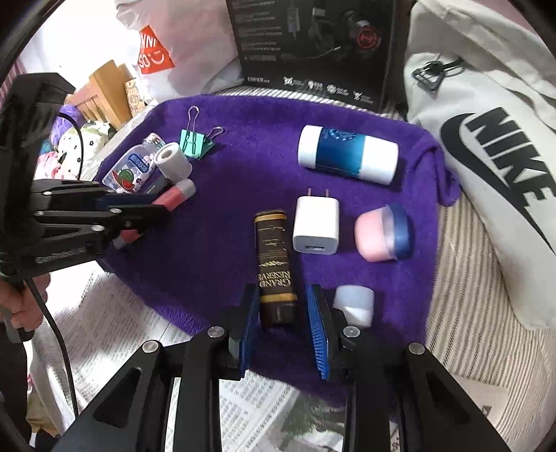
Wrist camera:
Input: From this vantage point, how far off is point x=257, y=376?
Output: 109 mm.
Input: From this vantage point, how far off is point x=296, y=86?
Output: 252 mm.
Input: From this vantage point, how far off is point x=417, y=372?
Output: 48 mm.
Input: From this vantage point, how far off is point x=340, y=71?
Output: 202 mm.
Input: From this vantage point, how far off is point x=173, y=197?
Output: 164 mm.
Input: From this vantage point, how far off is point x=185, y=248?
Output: 155 mm.
